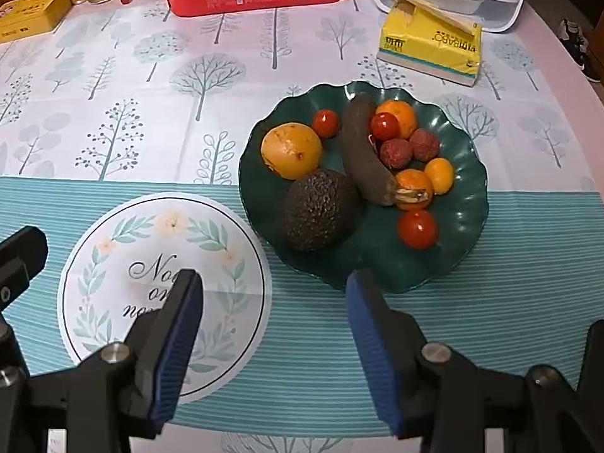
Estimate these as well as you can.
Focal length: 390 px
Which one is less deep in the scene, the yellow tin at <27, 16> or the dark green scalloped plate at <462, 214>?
dark green scalloped plate
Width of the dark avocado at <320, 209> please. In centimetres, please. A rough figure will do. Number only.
7
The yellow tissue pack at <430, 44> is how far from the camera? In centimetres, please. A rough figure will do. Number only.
43
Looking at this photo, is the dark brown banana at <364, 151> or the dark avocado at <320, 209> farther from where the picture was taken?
dark brown banana
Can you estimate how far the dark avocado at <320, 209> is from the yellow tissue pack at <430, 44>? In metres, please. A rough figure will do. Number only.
0.28
